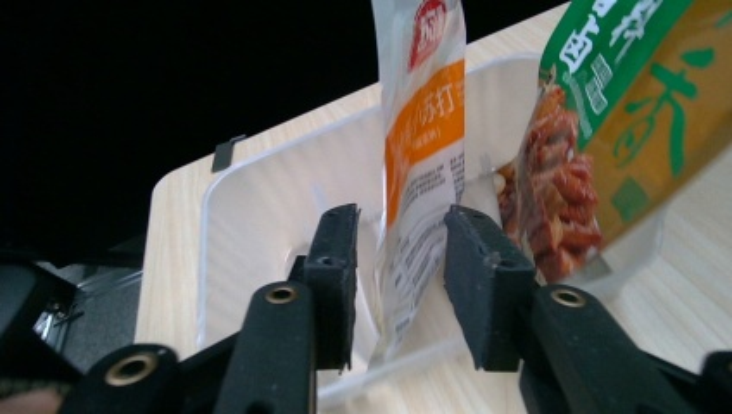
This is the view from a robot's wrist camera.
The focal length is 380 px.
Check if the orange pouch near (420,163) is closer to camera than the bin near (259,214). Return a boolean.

True

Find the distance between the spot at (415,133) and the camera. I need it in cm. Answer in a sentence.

The camera is separated from the spot at (415,133) by 17.0 cm.

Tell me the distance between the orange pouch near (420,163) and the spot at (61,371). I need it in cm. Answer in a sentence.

A string stretched from the orange pouch near (420,163) to the spot at (61,371) would measure 44.6 cm.

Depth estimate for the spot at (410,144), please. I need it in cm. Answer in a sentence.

The spot at (410,144) lies at roughly 16.7 cm from the camera.

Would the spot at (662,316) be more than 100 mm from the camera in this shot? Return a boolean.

True

